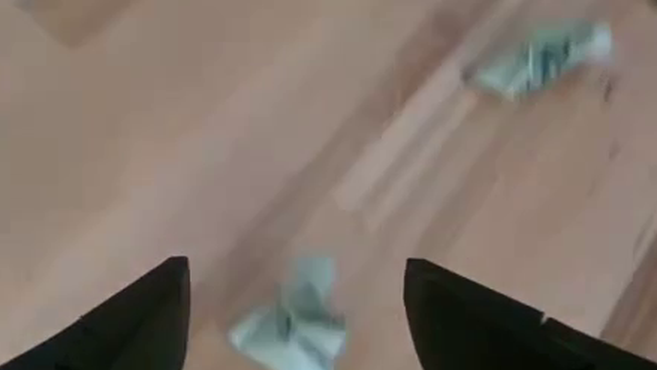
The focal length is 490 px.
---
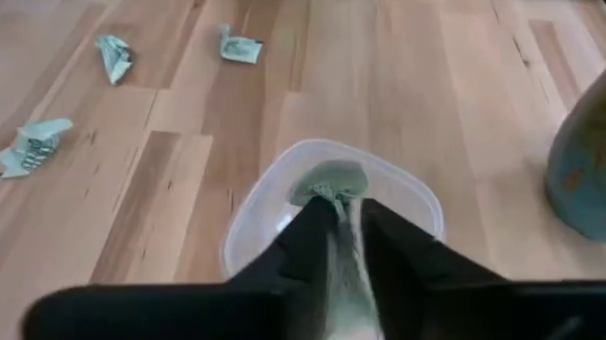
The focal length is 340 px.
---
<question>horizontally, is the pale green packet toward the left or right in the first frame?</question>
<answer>right</answer>
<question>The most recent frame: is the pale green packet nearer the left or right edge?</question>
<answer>left</answer>
